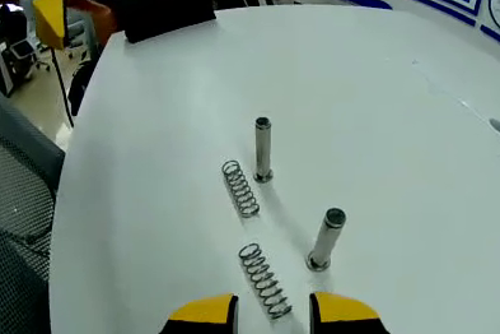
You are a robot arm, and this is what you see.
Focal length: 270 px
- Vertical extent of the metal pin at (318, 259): 5.8 centimeters
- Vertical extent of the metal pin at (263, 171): 5.8 centimeters
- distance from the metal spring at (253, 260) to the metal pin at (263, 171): 7.7 centimeters
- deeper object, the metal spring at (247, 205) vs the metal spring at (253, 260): The metal spring at (247, 205)
